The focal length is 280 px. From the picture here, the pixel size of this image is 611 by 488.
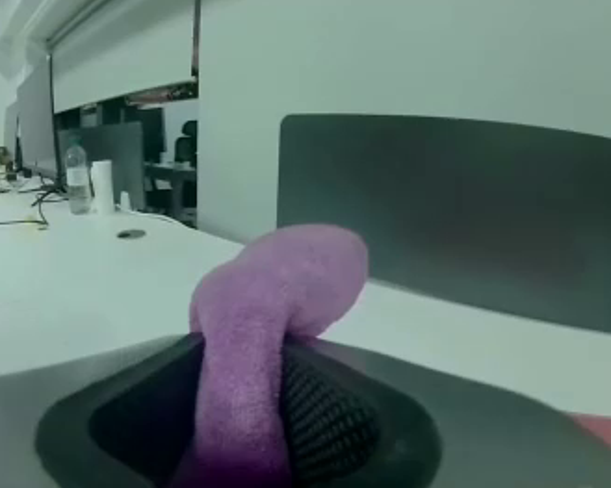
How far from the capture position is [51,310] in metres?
0.272

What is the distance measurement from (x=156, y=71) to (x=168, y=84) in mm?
94

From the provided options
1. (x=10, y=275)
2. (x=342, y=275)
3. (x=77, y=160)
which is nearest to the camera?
(x=342, y=275)

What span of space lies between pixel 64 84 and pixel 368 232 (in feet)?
6.982

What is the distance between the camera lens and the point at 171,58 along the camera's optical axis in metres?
0.798

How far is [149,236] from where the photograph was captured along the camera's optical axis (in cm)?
54.0

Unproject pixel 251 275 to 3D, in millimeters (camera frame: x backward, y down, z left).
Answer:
(-116, 13, 22)

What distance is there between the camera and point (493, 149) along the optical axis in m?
0.309

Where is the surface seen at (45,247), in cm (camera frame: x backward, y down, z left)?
(-41.3, 2.8, 50.4)

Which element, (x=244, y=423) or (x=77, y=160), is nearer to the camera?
(x=244, y=423)

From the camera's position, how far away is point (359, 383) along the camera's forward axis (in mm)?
75

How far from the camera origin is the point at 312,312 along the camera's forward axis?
4.69 inches

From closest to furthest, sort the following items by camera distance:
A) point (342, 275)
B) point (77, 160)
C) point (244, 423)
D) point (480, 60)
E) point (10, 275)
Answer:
point (244, 423), point (342, 275), point (10, 275), point (480, 60), point (77, 160)

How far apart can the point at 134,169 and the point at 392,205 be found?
0.609 metres

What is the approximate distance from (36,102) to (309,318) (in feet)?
3.461

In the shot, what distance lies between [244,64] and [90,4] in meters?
1.237

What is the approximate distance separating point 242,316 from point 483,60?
26.47 inches

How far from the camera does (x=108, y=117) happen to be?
1156 millimetres

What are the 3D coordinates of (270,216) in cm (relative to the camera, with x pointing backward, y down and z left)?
(-81.6, -8.0, 10.2)

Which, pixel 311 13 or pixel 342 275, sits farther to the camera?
pixel 311 13

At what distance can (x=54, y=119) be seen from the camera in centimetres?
51.4

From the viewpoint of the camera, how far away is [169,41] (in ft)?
2.560

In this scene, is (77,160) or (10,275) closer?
(10,275)
